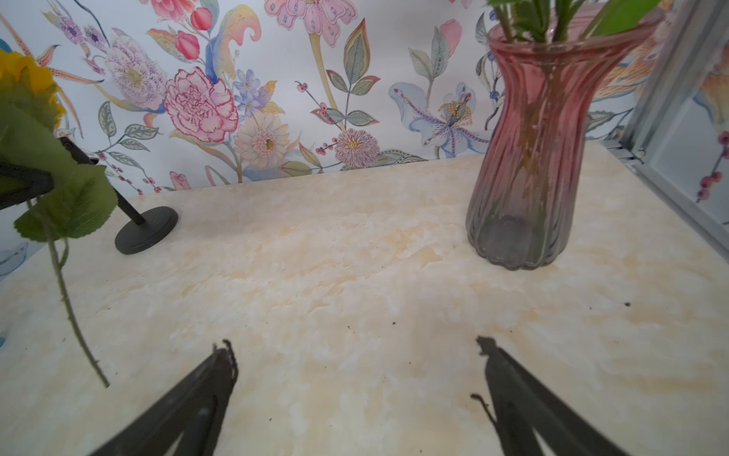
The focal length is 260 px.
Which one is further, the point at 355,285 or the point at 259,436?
the point at 355,285

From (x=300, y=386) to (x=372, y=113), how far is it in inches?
15.90

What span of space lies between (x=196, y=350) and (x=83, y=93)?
55.4 cm

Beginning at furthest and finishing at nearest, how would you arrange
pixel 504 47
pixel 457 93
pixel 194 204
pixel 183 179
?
1. pixel 183 179
2. pixel 194 204
3. pixel 457 93
4. pixel 504 47

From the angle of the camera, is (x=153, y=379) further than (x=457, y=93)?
No

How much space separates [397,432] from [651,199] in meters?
0.400

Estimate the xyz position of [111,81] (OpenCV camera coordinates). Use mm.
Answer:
(-481, -260, 468)

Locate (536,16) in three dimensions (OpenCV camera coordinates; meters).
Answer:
(0.107, -0.122, 0.158)

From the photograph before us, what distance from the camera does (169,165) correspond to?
58.5cm

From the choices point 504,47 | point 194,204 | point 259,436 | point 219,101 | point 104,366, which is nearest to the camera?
point 504,47

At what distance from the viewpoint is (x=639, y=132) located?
420mm

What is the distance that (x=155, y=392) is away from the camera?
0.283 metres

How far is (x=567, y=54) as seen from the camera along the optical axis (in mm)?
166

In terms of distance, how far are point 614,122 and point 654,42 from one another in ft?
0.356

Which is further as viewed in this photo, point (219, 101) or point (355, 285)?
point (219, 101)

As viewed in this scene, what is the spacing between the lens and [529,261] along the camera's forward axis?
0.287 m

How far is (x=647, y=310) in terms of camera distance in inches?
9.91

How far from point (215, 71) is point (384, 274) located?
1.435 ft

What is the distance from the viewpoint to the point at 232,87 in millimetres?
455

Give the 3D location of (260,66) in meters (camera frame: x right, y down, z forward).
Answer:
(-0.177, -0.258, 0.428)

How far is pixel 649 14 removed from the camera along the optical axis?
6.40 inches

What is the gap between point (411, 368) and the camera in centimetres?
25.4

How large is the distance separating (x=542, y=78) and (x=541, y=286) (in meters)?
0.197
